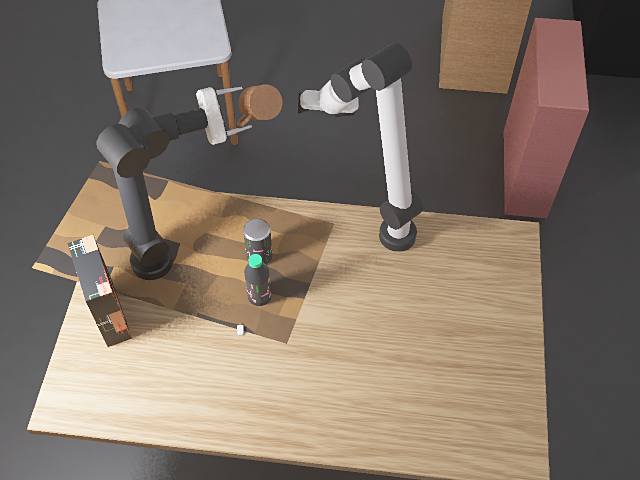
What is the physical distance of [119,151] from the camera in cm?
165.0

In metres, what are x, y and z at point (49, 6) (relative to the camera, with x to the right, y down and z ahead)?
(-1.211, -1.046, 3.614)

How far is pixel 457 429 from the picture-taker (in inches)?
70.64

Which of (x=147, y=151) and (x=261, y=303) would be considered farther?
(x=261, y=303)

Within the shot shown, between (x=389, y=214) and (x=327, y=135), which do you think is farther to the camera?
(x=327, y=135)

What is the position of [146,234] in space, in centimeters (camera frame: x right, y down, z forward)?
(-40.7, -1.3, 189.4)

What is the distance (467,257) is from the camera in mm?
2052

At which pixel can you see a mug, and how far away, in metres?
(259, 103), 1.831 metres

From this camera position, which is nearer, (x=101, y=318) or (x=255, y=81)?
(x=101, y=318)

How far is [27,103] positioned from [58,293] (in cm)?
94.1

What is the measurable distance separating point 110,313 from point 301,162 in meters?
1.43

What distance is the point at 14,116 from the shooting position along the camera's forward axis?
10.620 feet

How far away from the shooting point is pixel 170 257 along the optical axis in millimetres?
2015

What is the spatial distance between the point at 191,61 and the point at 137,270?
3.375 ft

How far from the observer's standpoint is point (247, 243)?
196.5 centimetres

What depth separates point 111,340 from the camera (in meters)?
1.89

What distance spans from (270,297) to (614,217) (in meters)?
1.56

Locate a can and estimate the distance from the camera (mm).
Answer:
[258,239], 1938 mm

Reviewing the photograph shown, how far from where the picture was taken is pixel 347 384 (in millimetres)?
1856
